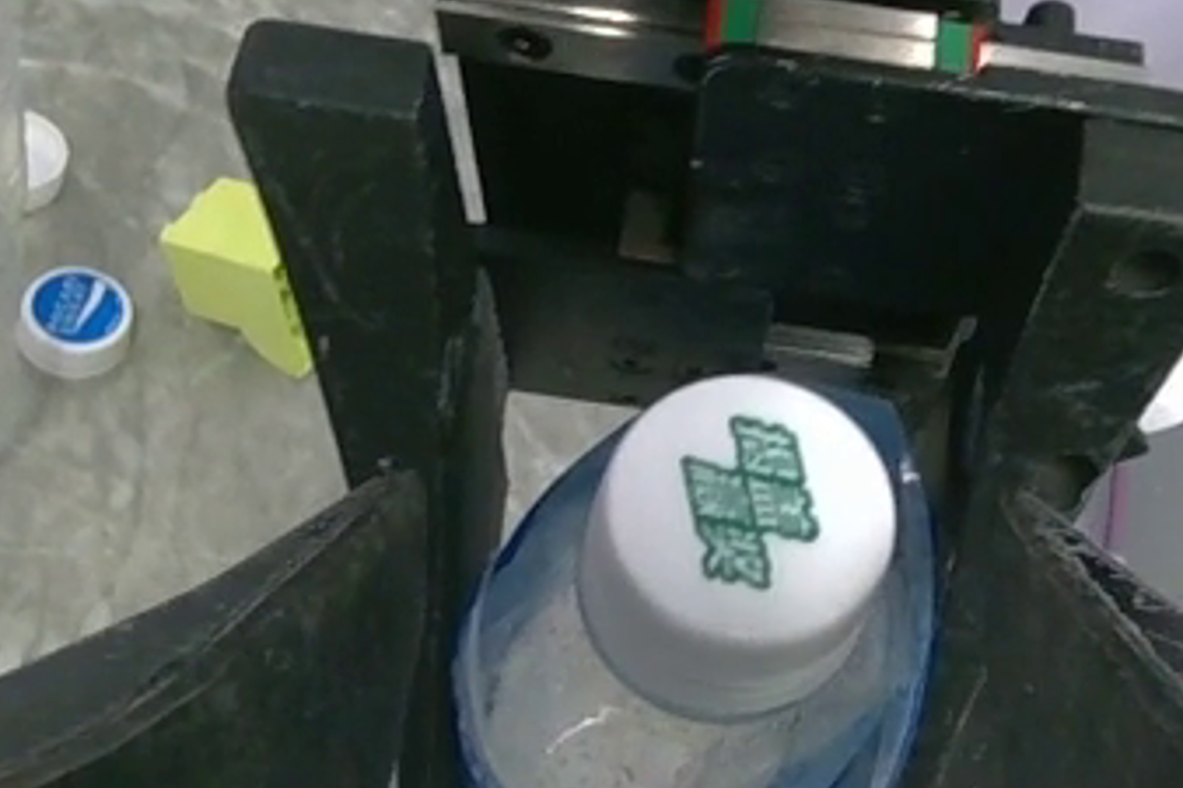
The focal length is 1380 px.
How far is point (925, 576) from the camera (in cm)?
16.8
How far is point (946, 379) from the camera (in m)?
0.199
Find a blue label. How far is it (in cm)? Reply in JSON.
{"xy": [75, 302], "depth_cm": 39.8}
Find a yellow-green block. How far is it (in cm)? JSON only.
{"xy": [222, 257], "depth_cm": 40.3}
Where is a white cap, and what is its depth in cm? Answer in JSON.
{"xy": [743, 513], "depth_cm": 13.4}
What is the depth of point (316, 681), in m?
0.118
